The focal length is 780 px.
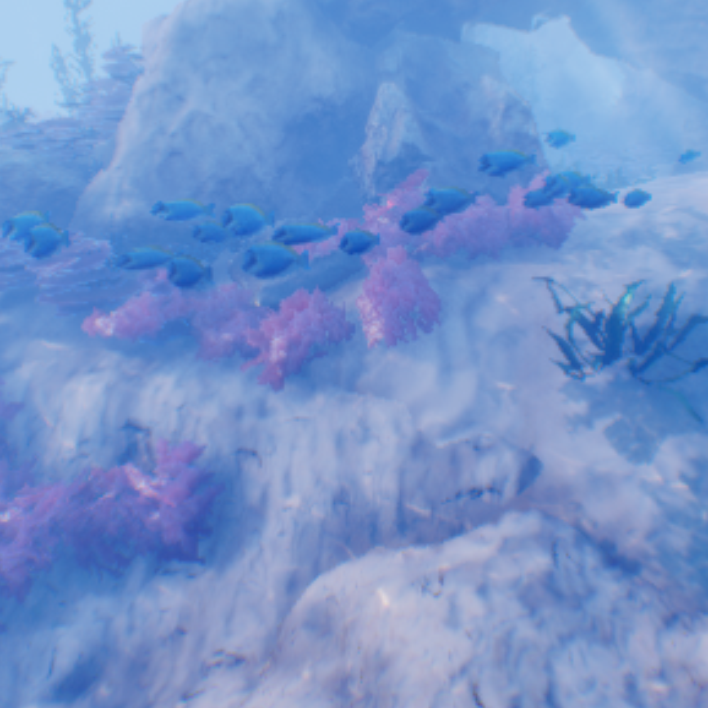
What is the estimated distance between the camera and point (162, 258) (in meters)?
9.69

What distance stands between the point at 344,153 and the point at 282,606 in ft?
29.9

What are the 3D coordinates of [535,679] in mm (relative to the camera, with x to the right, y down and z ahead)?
(1406, 2426, 6726)

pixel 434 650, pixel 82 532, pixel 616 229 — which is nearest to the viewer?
pixel 434 650

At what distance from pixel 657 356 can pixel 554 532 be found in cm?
278

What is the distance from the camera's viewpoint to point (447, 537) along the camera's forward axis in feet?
27.9

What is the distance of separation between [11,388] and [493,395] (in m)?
6.91

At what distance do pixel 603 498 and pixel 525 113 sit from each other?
807 centimetres

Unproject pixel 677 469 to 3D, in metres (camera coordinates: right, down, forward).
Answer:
(3.33, 1.09, 8.51)

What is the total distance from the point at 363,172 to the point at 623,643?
8.90 meters

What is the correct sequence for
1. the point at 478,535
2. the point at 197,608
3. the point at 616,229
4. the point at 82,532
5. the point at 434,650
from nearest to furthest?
the point at 434,650 → the point at 478,535 → the point at 197,608 → the point at 82,532 → the point at 616,229

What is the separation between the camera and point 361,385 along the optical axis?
10.3 meters

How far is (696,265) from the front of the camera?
10582 millimetres

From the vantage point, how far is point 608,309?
8903mm

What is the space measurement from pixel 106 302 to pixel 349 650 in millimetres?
7184

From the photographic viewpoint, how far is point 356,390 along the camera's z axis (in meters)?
10.3

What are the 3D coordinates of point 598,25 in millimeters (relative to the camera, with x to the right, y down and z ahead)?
(6597, -8837, 19782)

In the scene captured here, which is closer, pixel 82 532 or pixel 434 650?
pixel 434 650

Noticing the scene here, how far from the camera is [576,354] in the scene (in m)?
9.84

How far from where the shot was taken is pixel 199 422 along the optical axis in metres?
10.5

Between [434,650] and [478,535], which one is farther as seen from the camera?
[478,535]

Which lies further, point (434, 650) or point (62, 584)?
point (62, 584)

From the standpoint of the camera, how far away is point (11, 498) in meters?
10.5
